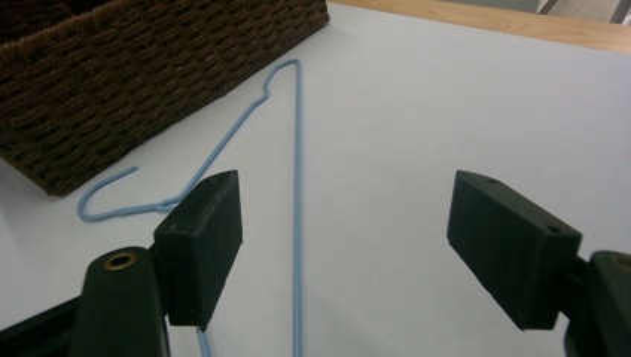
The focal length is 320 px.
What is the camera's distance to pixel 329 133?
0.290 meters

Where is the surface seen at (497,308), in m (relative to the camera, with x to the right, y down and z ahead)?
(0.099, 0.070, 0.172)

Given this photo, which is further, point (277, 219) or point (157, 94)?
point (157, 94)

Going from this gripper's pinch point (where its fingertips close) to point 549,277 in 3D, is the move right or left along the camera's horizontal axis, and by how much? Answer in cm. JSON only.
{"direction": "right", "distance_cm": 4.2}

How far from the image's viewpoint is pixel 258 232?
0.767 feet

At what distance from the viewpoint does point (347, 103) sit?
31.3cm

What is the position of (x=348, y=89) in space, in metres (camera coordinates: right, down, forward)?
(0.035, -0.090, 0.327)

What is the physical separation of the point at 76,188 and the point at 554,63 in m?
0.462

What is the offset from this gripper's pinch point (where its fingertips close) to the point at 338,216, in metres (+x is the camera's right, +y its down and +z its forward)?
(0.008, 0.018, 0.118)

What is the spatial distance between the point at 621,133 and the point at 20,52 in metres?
0.440

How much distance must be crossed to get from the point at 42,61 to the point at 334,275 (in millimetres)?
269

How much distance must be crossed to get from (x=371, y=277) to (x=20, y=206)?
0.327 m

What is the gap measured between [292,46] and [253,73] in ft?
0.212

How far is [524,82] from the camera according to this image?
28.8 centimetres

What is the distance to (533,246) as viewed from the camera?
70mm

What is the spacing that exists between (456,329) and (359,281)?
0.057 metres

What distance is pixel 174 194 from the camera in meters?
0.274

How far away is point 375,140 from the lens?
0.274 metres

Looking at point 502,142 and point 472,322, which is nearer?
point 472,322

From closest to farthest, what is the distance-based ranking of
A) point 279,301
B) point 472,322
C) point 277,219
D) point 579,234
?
point 579,234, point 472,322, point 279,301, point 277,219

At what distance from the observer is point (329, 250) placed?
0.703 ft

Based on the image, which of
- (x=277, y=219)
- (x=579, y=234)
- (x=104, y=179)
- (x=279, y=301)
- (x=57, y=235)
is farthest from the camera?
(x=104, y=179)

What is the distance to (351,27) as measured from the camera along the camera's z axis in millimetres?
415

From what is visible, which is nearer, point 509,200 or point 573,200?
point 509,200

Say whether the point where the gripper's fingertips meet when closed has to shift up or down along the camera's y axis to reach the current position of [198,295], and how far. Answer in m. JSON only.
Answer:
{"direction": "down", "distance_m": 0.017}

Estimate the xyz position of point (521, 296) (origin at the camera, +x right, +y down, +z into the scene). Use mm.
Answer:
(47, 27, 73)

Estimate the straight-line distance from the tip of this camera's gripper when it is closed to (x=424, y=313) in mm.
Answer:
106
